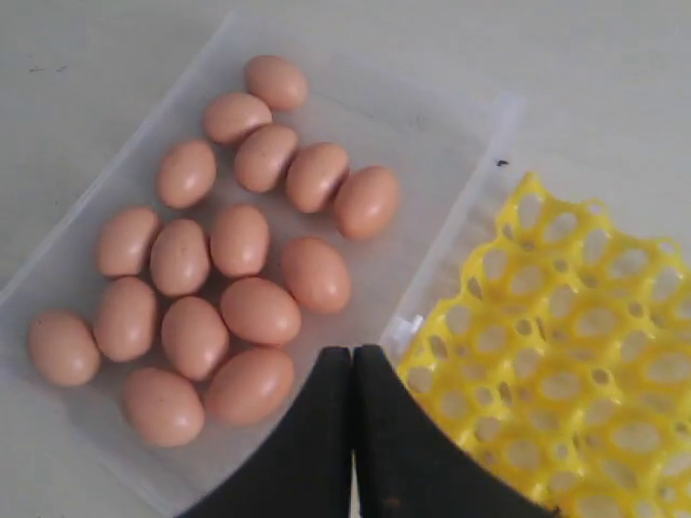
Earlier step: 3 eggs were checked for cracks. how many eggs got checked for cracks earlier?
3 eggs were checked for cracks.

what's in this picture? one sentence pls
A dark gripper is over a pale surface with a translucent bin of brown eggs and a yellow egg tray beside it.

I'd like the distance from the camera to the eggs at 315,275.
34.8 centimeters

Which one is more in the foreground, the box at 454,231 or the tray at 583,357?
The tray

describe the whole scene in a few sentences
A clear, whitish plastic bin on a pale surface holds a loose group of brown eggs. To its right is a yellow tray with a grid of openings, and no eggs are visible in it. Dark gripper fingers reach in from the bottom of the view.

